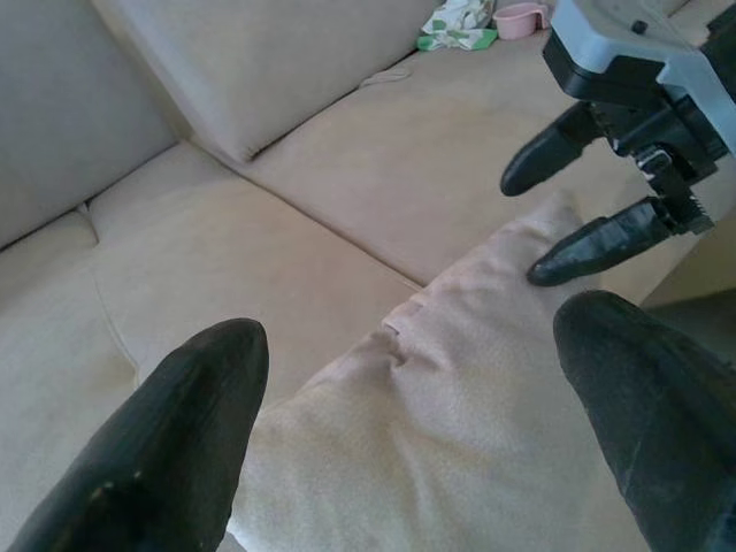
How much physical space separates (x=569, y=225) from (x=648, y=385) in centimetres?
20.7

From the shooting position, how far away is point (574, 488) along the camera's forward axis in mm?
235

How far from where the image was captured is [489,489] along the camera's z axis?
22.1 centimetres

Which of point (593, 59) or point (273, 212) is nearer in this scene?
point (593, 59)

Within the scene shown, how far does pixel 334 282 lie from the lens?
1.676 ft

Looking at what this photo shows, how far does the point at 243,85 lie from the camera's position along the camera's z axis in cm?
79.7

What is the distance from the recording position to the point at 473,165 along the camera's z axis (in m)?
0.579

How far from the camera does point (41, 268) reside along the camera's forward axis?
823 millimetres

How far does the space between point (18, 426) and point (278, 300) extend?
1.005 ft

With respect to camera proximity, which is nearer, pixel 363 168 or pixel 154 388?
pixel 154 388

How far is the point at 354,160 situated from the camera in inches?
27.65

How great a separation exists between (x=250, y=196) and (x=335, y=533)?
24.78 inches

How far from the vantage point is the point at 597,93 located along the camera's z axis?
0.181m

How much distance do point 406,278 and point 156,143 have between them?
0.768 metres

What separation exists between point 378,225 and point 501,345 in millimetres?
357

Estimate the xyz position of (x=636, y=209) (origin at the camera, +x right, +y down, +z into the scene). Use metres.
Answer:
(0.127, -0.033, 0.218)

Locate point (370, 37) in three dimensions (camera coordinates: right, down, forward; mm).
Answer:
(5, -460, 874)

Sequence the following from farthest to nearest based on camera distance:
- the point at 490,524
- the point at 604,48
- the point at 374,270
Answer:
the point at 374,270
the point at 490,524
the point at 604,48

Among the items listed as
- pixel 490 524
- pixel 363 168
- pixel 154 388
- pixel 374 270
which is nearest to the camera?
pixel 154 388

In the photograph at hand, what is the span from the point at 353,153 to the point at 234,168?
0.266m

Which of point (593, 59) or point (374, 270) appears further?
point (374, 270)

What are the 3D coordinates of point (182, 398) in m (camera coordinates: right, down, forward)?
(-0.027, 0.017, 0.067)

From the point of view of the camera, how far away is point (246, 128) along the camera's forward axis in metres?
0.816
